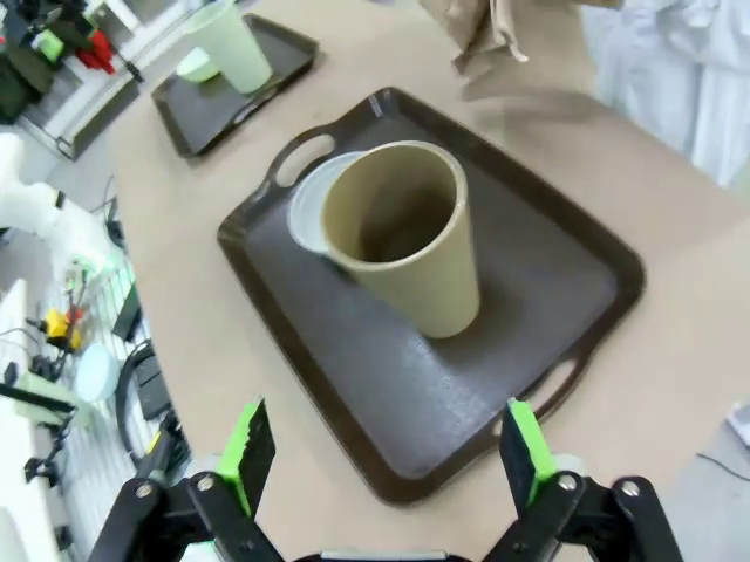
Which is the far one, the pale green tumbler at (217,29) or the tan tumbler at (396,221)?
Answer: The pale green tumbler.
Camera distance of the dark tray at (413,404)? Roughly is fine.
Answer: 14 inches.
how wide would u say the dark tray at (413,404) is
Roughly is fine.
Answer: 12 inches.
